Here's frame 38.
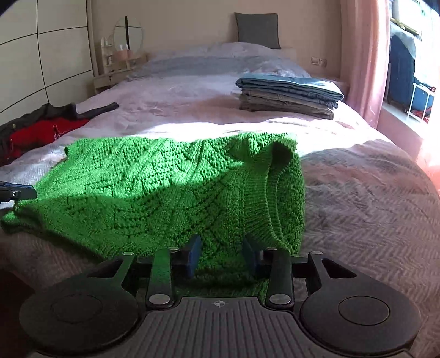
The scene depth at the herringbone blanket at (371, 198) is 211 millimetres.
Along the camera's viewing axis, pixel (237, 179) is 225 millimetres out.
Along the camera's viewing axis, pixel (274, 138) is 281 millimetres out.
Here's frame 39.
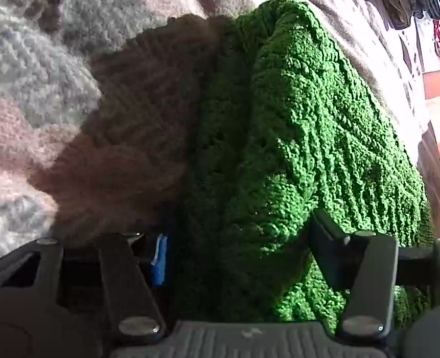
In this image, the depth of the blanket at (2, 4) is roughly 105 millimetres.
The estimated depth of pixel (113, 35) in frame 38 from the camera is 1652 millimetres.
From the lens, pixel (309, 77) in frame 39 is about 163 millimetres away.
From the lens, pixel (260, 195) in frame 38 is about 195 millimetres away.
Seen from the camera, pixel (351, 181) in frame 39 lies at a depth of 181 millimetres.
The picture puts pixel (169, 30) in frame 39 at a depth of 160 millimetres.
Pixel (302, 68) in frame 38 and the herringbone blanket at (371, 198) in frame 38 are 1455 millimetres apart.
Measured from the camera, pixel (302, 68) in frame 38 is 1254 millimetres away.
